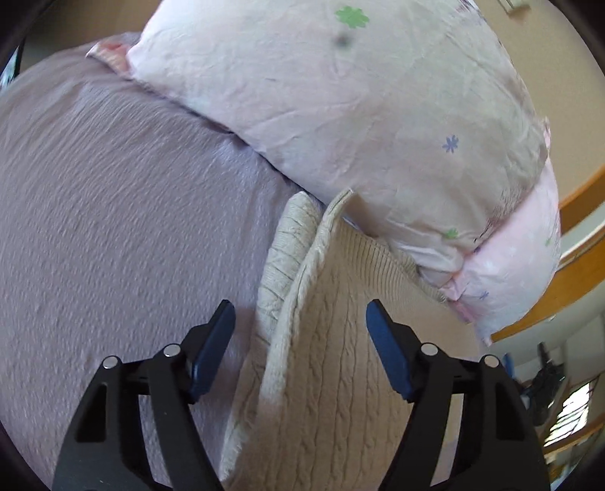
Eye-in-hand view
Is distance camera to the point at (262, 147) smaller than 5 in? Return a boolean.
false

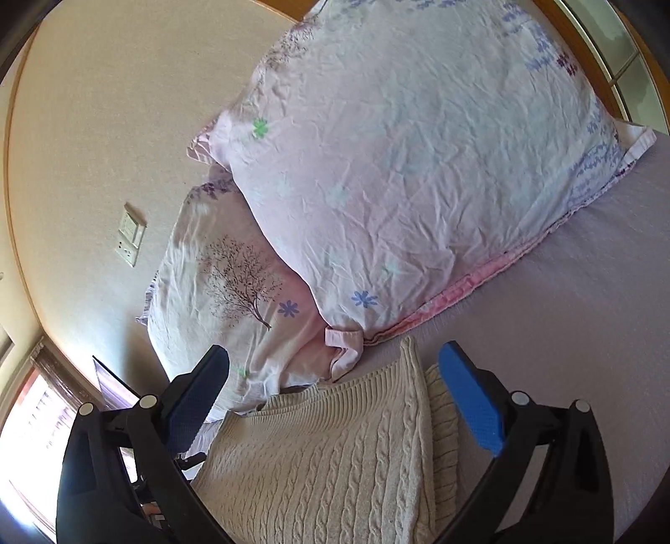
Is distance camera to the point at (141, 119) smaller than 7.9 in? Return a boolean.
false

